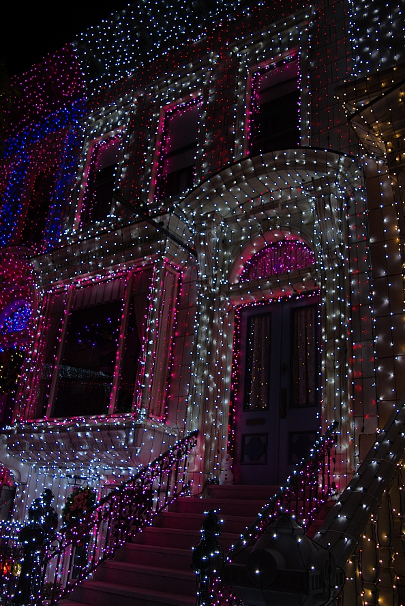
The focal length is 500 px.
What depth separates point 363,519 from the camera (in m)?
3.41

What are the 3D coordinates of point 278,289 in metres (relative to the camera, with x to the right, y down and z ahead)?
(1.37, -0.24, 9.07)

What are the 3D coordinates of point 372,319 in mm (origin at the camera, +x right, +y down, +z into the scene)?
(2465, 243, 7283)

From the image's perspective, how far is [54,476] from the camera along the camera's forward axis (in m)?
11.0

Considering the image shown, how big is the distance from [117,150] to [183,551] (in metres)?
10.7

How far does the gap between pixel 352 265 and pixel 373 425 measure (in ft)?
8.54

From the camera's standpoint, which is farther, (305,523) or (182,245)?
(182,245)

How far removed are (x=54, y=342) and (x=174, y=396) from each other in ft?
11.7

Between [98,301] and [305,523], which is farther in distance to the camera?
[98,301]

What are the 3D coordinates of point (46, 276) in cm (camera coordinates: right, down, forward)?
(-381, -65, 1229)

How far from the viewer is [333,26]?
10.3 meters

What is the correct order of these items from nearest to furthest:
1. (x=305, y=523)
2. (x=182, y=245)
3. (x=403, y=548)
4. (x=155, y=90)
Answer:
(x=403, y=548)
(x=305, y=523)
(x=182, y=245)
(x=155, y=90)

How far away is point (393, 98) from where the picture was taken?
681 centimetres

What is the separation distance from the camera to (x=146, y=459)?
882cm

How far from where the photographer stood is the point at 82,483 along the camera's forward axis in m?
11.1

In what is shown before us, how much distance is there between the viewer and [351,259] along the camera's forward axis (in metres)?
8.19

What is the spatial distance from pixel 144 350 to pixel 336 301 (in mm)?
3882

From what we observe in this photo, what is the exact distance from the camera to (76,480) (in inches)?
439

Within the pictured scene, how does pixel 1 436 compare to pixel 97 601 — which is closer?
pixel 97 601

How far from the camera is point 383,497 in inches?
152

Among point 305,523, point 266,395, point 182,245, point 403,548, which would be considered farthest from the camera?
point 182,245

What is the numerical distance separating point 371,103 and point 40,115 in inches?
464

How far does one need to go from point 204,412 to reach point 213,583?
4.40 metres
